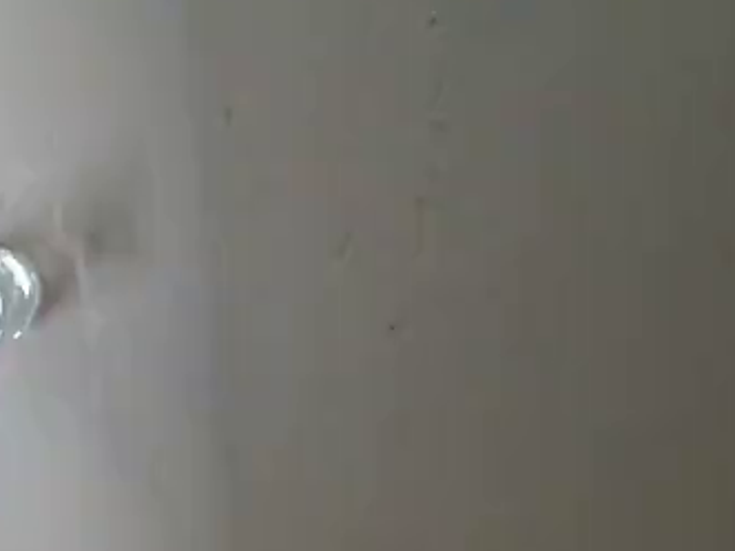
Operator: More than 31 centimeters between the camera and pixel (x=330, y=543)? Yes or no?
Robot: Yes
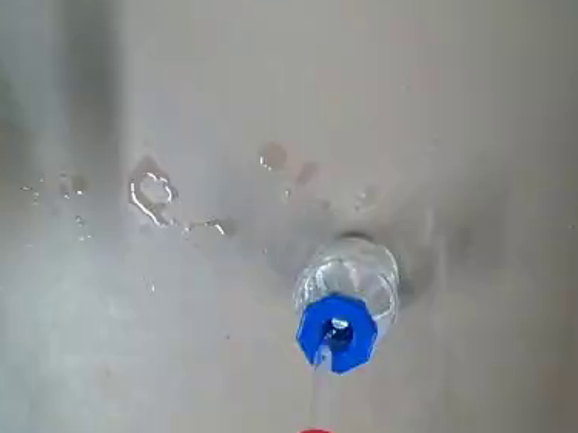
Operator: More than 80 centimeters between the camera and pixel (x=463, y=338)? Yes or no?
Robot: No
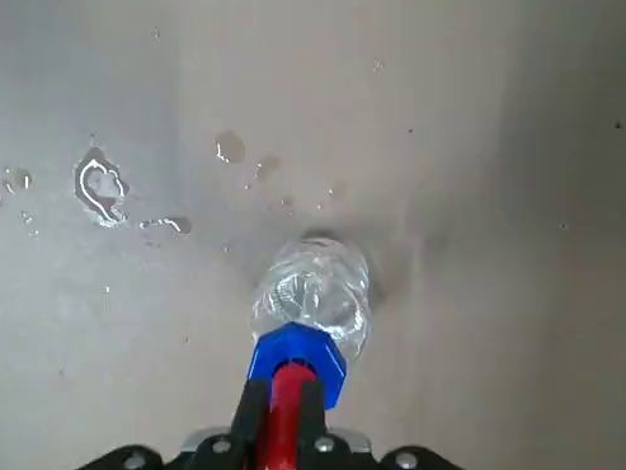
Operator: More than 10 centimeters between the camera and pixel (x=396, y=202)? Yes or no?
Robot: Yes
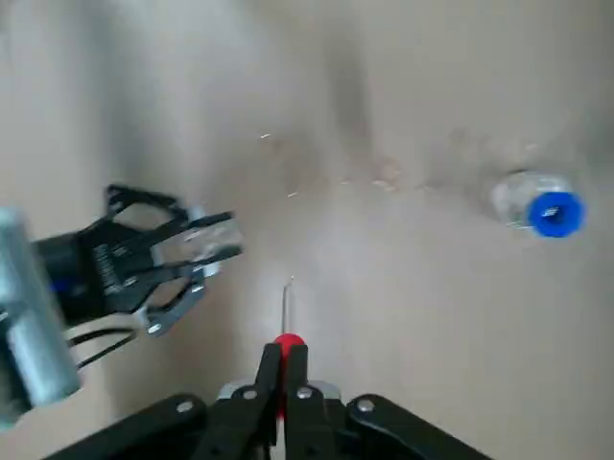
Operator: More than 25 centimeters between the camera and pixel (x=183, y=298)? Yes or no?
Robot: Yes
